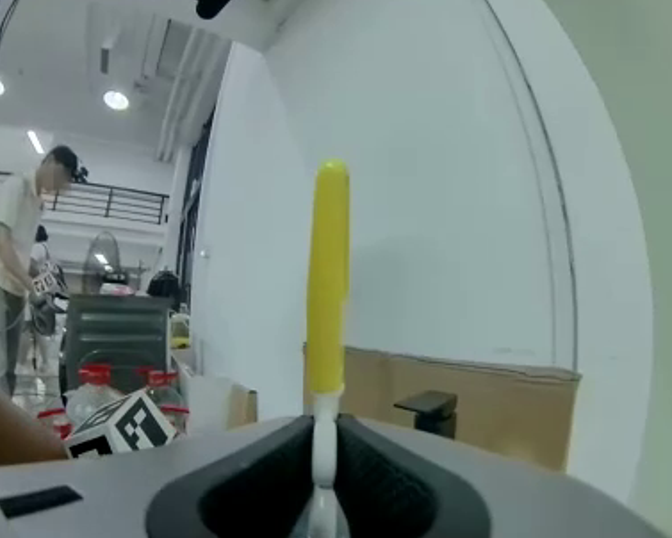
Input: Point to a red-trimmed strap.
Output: I can't answer that: there isn't a red-trimmed strap in the photo.
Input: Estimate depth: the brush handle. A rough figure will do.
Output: Roughly 10 cm from the viewpoint.
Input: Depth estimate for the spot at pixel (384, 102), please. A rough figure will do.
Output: Roughly 62 cm.
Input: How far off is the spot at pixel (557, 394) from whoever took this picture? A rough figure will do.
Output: Estimated at 26 cm.
